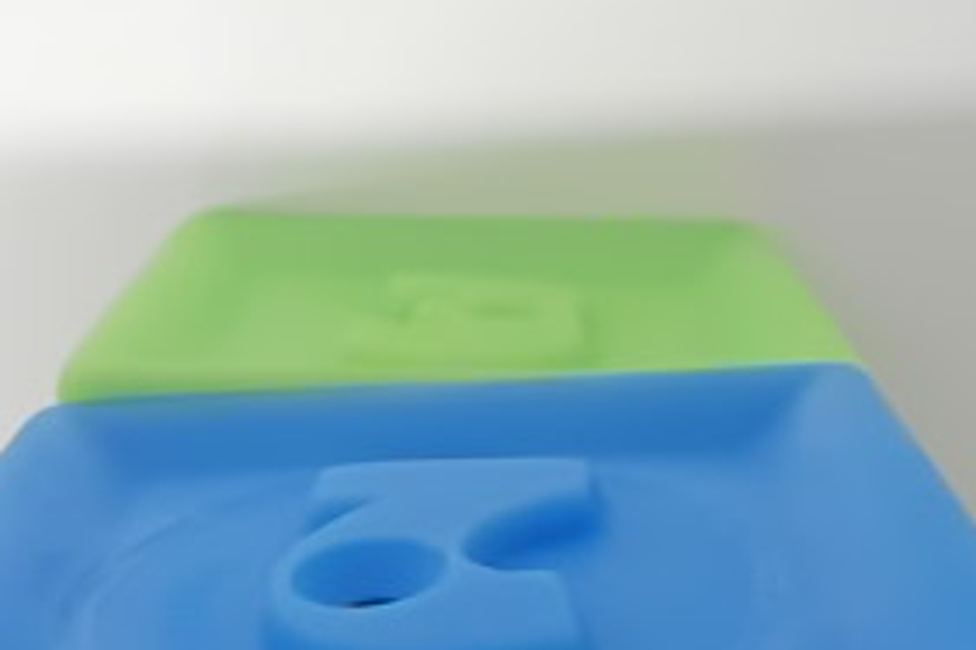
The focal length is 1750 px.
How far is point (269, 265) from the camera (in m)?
0.15
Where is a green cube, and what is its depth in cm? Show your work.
Position in the image: (258, 300)
Opposite edges: (112, 307), (791, 273)
Size in pixels = √((791 − 112)² + (307 − 273)²) = 680 px
Real size ≈ 5.8 cm
Depth = focal length × real size / size in pixels = 1750 × 5.8 / 680 = 14.9 cm
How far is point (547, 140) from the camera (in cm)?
15.9
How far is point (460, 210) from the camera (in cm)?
16.1
